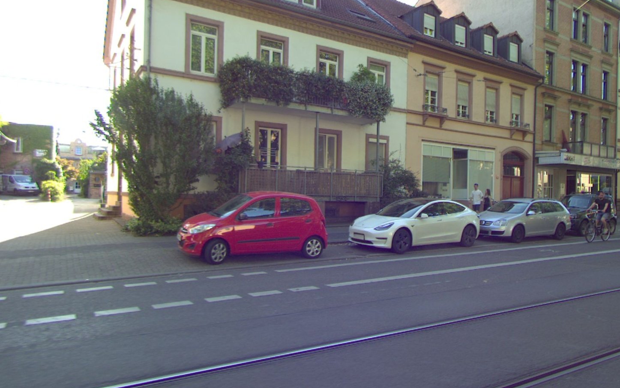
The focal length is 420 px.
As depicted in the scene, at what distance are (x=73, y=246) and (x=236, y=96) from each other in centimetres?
700

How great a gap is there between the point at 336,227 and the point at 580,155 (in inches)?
732

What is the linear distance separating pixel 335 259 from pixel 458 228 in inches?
196

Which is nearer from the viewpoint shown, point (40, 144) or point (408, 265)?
point (408, 265)

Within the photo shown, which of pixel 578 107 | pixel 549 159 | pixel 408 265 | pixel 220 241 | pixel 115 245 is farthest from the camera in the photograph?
pixel 578 107

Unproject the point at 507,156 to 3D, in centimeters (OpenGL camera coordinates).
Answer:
(1263, 228, -2650)

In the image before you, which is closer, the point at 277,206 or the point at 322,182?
the point at 277,206

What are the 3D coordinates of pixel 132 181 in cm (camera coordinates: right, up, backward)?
(-536, 38, -1296)

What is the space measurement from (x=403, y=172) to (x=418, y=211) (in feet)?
21.1

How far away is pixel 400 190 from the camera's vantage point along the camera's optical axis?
20.0 m

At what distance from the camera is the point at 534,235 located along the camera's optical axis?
1544 centimetres

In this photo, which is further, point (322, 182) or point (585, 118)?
point (585, 118)

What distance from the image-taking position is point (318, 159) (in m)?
17.9

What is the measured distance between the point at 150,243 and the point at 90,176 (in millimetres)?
43768

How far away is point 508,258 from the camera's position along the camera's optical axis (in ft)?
32.5

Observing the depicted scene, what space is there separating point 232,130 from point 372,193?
6320mm

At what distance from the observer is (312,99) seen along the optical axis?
1590 cm

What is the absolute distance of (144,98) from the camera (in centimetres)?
1279

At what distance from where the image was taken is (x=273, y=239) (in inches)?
388

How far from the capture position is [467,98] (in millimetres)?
22410

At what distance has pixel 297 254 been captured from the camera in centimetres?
1032

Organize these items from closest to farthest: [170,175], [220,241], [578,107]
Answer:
[220,241] → [170,175] → [578,107]

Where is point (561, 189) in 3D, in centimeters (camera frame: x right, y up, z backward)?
(1661, 28, -2721)
